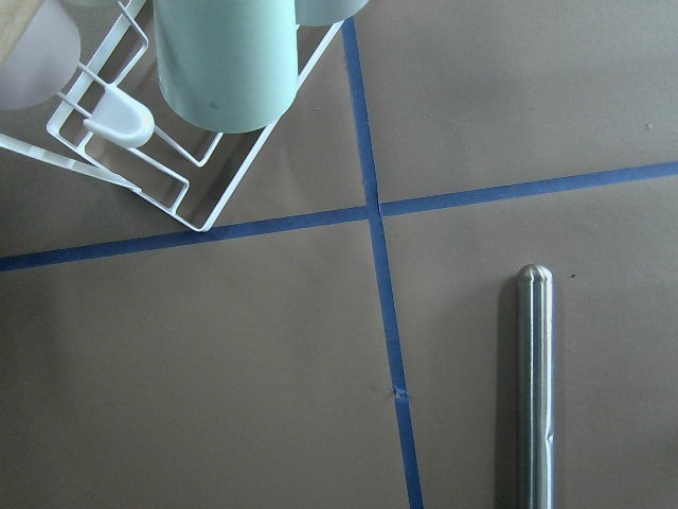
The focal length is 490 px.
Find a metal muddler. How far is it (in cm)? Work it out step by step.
Pixel: (535, 278)
Edges: (519, 387), (552, 387)
Size in the image = 552 - 519 = 33 px
Physical size ≈ 2.2 cm
Distance from the camera = focal length · physical size / size in the image = 490 · 2.2 / 33 = 32.7 cm
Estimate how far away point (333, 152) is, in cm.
35.4
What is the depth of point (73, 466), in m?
0.356
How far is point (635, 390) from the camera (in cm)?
35.8
